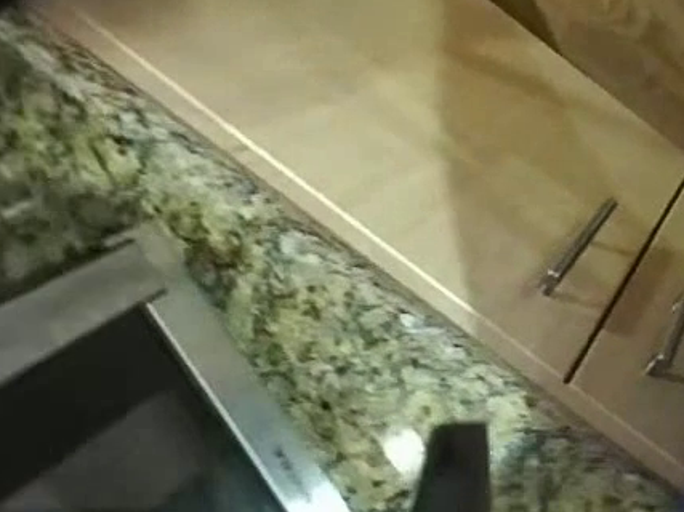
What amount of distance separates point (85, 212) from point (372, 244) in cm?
16.3

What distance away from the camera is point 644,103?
1381mm

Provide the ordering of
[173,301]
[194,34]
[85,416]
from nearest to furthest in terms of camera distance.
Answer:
[85,416] < [173,301] < [194,34]

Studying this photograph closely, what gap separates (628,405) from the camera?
2.375ft

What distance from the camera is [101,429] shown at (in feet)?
1.740

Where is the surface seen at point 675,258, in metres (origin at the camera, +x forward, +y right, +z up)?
(0.988, 0.285, 0.000)

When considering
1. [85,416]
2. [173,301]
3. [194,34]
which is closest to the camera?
[85,416]

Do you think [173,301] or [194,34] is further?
[194,34]

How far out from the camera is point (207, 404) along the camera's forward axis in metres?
0.590

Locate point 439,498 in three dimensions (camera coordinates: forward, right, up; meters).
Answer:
(0.134, 0.011, -0.028)

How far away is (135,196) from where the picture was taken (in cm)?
65.1

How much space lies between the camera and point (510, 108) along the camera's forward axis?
1.074 metres

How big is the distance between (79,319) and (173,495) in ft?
0.288

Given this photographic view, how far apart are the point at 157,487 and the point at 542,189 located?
19.88 inches

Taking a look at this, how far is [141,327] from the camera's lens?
1.898ft

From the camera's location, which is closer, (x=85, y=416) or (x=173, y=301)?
(x=85, y=416)

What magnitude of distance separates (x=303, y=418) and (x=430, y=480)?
0.522 metres

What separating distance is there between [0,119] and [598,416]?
0.361 m

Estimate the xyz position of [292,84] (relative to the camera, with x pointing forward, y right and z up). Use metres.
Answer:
(0.857, -0.031, 0.119)

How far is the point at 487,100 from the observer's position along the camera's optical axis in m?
1.056

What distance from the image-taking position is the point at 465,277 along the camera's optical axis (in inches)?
29.75

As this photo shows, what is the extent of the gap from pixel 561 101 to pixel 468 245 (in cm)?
43.6
